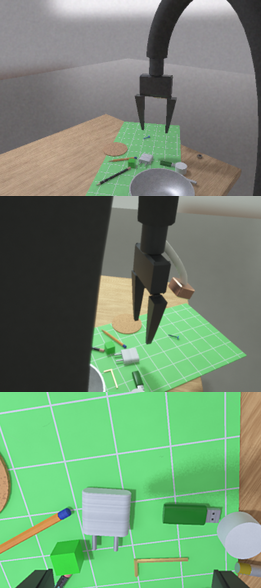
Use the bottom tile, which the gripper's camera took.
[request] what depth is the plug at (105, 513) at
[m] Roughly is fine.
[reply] Its depth is about 0.19 metres.
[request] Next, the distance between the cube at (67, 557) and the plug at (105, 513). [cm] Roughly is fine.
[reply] Straight line: 5 centimetres.
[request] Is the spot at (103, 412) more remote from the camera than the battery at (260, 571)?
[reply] Nope
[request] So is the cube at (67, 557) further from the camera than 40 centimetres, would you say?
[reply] Nope
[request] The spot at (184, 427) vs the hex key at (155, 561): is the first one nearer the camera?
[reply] Yep
